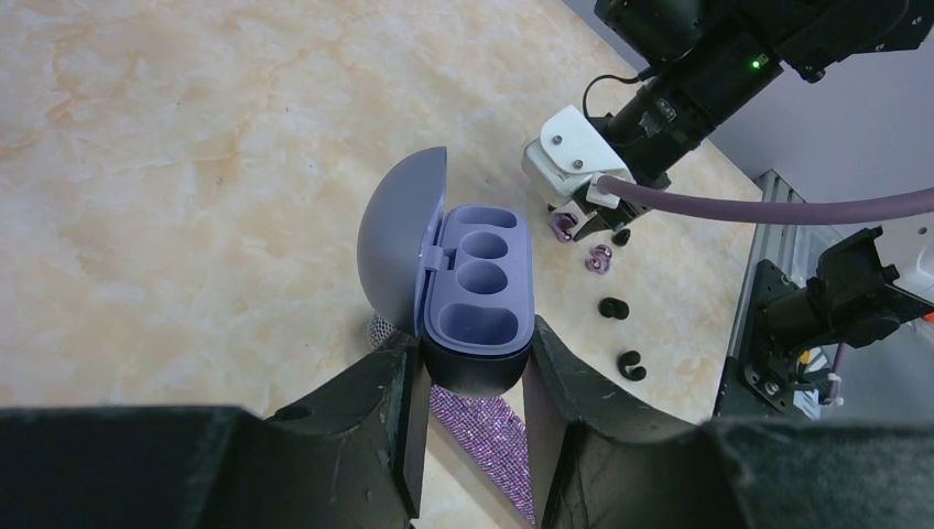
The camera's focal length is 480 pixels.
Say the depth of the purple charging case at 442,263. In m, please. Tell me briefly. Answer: The depth is 0.124m.
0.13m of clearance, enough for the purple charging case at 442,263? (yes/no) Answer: Yes
